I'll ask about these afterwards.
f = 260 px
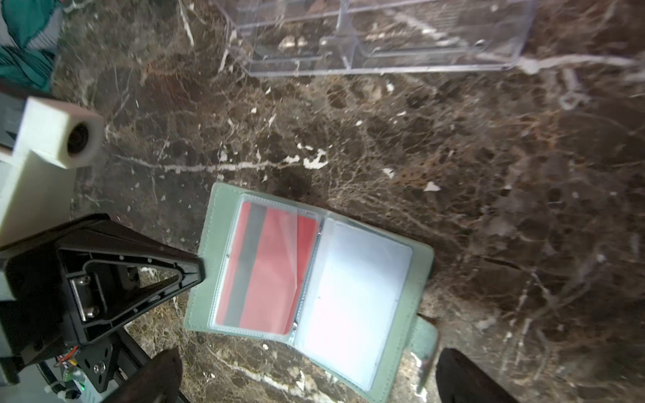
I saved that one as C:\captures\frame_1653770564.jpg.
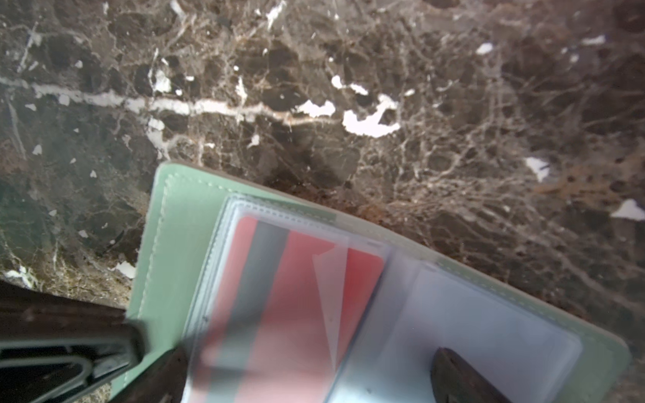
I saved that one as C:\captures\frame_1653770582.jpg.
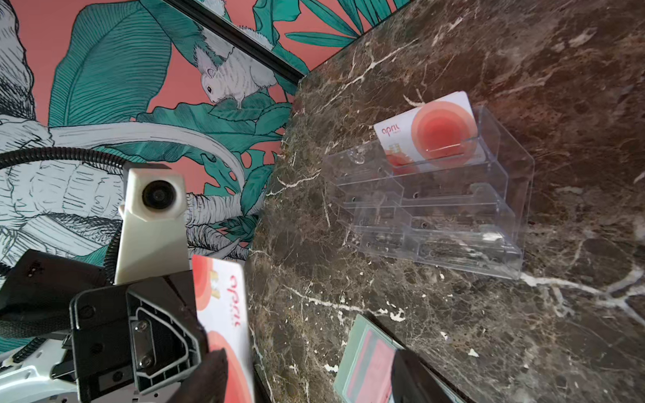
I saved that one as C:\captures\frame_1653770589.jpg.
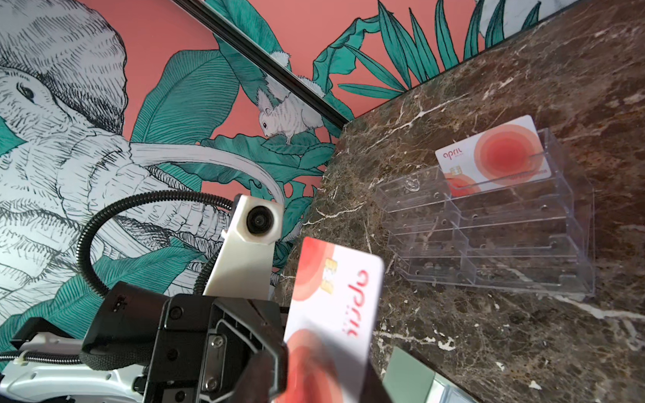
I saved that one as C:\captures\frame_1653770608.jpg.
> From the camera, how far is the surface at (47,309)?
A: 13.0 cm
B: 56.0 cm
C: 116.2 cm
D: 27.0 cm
B: 56.0 cm
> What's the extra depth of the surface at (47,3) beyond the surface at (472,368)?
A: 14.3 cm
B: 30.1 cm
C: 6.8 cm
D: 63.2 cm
B: 30.1 cm
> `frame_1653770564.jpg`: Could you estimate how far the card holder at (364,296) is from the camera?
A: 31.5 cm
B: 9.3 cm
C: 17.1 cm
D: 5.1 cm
C: 17.1 cm
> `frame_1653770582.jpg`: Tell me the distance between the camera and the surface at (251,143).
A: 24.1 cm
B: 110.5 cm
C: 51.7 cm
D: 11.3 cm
D: 11.3 cm
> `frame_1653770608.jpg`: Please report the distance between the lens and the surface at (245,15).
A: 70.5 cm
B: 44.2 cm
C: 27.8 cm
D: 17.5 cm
A: 70.5 cm
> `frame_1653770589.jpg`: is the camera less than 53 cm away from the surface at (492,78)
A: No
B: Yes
B: Yes
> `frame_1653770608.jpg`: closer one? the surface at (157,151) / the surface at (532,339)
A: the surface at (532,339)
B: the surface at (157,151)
A: the surface at (532,339)
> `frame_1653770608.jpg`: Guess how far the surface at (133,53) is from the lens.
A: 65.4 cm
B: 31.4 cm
A: 65.4 cm
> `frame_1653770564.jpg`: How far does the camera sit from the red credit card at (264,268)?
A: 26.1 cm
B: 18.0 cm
B: 18.0 cm
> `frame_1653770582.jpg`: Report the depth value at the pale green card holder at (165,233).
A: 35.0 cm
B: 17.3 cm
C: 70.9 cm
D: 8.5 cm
D: 8.5 cm
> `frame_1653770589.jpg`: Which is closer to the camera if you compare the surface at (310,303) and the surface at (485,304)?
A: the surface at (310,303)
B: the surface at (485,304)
B: the surface at (485,304)
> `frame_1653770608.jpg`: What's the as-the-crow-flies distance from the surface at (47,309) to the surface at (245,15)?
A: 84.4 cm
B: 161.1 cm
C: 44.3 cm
A: 84.4 cm
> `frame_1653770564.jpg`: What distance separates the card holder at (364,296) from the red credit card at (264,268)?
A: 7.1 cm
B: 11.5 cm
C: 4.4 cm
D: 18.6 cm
A: 7.1 cm
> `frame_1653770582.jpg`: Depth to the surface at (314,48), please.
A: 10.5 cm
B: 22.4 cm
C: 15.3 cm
A: 10.5 cm
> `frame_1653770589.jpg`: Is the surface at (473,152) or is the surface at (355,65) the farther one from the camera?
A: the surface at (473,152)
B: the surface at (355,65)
B: the surface at (355,65)
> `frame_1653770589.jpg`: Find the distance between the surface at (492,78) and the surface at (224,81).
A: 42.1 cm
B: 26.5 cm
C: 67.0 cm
C: 67.0 cm
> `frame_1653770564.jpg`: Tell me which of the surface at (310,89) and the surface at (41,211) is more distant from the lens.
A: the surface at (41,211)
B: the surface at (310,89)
B: the surface at (310,89)
